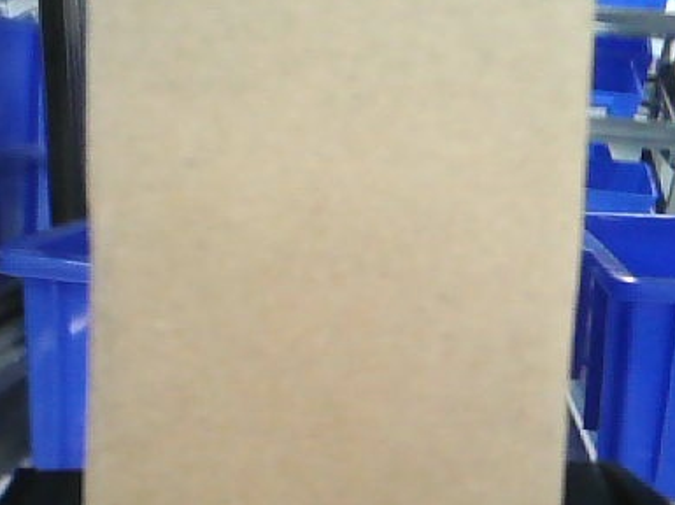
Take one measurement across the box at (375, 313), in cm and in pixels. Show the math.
Real span ≈ 4.7 cm
Edges: (91, 311), (571, 316)
Span in the image = √((571 - 91)² + (316 - 311)²) = 480 px
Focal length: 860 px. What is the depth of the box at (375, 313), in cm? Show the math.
Depth = focal length · real span / span in the image = 860 · 4.7 / 480 = 8.4 cm
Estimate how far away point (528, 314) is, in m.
0.084
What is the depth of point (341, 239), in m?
0.081
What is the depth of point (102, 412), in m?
0.087
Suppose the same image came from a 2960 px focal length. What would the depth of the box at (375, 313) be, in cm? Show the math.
Depth = focal length · real span / span in the image = 2960 · 4.7 / 480 = 29.0 cm
